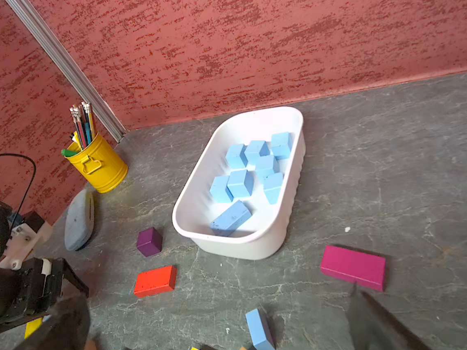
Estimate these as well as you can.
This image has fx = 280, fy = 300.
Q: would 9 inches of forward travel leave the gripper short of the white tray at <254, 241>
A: No
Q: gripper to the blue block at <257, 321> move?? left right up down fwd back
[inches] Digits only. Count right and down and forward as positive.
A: +1.7, +7.2, +4.8
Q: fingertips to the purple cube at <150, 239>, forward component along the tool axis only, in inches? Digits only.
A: 10.9
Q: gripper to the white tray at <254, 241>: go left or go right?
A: right
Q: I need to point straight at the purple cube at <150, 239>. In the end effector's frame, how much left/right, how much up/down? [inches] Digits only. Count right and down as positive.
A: -4.2, +8.8
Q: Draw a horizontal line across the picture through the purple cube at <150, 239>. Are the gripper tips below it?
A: Yes
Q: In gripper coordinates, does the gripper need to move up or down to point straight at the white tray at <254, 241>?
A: down
